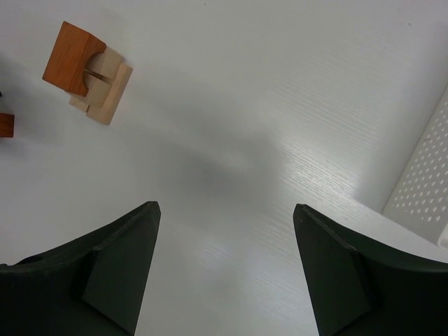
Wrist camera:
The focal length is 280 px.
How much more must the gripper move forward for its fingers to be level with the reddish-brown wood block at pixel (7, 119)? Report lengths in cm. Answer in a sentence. The remaining forward travel before the fingers are even with the reddish-brown wood block at pixel (7, 119) is 19.6 centimeters.
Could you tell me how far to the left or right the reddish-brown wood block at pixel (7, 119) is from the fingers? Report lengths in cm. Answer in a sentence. In the left-right direction, the reddish-brown wood block at pixel (7, 119) is displaced from the claw by 27.5 centimeters left.
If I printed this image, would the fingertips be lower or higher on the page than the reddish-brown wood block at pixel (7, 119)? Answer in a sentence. In the image, the fingertips appear lower than the reddish-brown wood block at pixel (7, 119).
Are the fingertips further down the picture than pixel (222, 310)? No.
